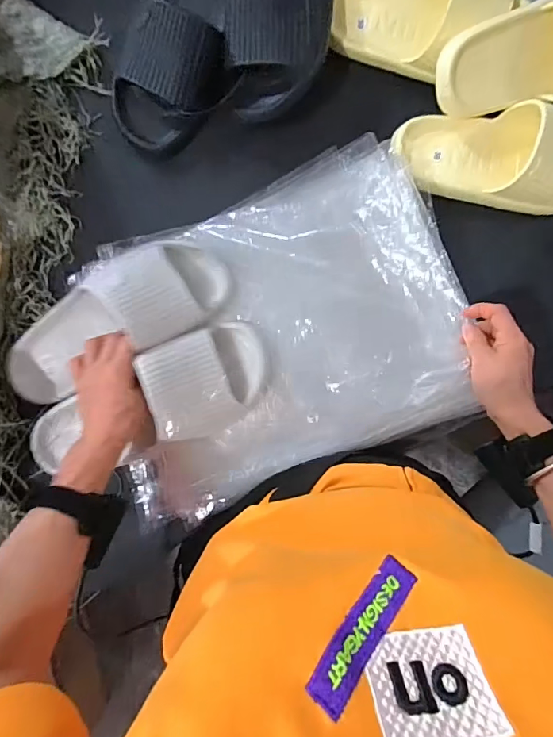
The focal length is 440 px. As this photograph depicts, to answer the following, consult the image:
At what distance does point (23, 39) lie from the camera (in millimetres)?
523

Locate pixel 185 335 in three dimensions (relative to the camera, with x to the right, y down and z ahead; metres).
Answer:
(-0.096, -0.034, 0.469)

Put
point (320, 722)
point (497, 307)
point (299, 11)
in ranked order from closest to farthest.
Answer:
point (320, 722), point (497, 307), point (299, 11)

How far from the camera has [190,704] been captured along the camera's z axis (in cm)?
16.1

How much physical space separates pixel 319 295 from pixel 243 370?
12.2 centimetres

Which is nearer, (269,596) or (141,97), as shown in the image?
(269,596)

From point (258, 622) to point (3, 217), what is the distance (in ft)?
1.75

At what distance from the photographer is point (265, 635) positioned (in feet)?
0.58

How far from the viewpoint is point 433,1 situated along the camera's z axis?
1.675 ft

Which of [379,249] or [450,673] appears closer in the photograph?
[450,673]

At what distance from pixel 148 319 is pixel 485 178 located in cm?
41.9

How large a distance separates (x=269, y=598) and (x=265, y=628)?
0.02 m

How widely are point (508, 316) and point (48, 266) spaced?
1.671ft

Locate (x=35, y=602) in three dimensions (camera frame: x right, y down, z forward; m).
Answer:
(-0.177, 0.172, 0.325)

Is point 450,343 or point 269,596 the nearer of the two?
point 269,596

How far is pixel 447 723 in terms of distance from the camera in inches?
5.81

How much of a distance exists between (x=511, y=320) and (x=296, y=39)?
383mm

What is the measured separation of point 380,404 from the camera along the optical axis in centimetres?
50.7

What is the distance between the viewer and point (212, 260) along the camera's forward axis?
49.5 centimetres

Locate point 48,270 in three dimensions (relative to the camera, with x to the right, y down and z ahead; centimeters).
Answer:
(-26.8, -11.6, 52.8)

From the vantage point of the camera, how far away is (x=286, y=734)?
14.5 cm

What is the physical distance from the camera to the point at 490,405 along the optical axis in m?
0.42

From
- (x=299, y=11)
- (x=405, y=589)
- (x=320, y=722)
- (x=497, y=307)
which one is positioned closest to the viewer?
(x=320, y=722)
